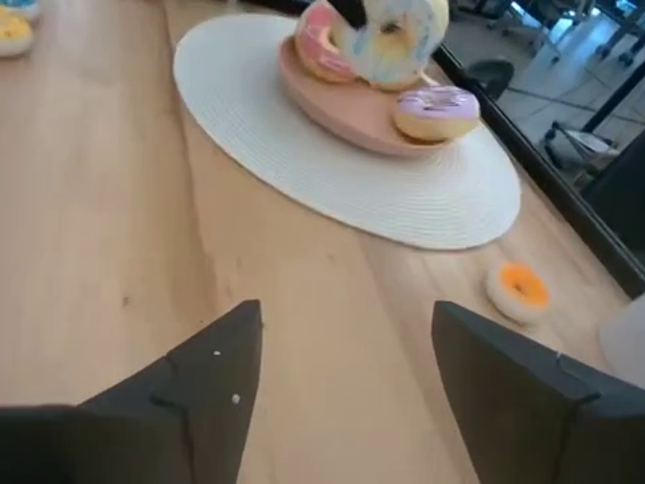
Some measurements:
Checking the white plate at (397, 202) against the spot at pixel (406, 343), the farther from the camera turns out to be the white plate at (397, 202).
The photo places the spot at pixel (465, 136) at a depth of 49.6 cm.
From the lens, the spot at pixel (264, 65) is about 43.1 cm away.
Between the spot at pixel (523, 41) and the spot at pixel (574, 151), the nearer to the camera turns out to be the spot at pixel (574, 151).
